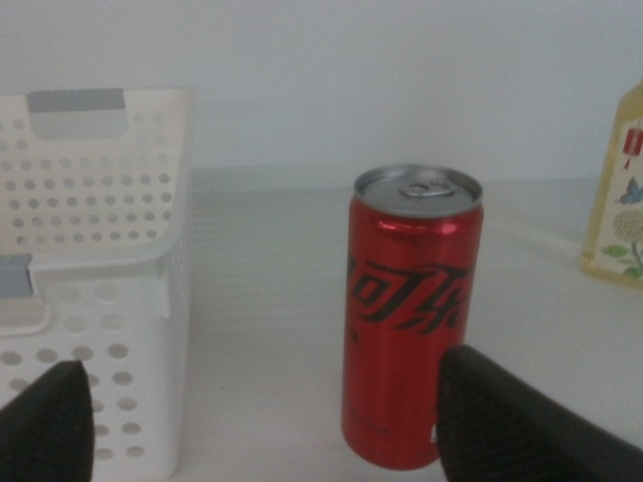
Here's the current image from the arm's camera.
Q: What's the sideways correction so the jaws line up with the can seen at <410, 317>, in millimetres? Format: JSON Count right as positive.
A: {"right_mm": 64}
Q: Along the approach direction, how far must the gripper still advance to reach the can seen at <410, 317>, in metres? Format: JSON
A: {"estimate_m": 0.125}
